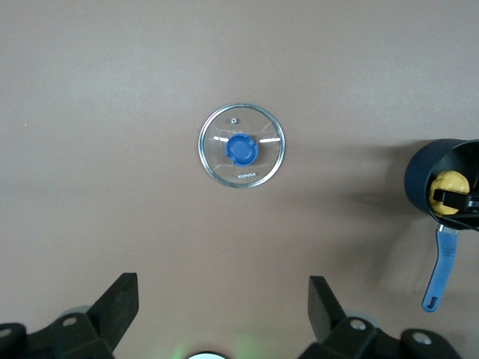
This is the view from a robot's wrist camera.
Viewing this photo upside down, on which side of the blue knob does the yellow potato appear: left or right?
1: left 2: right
1

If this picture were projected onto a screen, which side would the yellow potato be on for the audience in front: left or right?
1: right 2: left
1

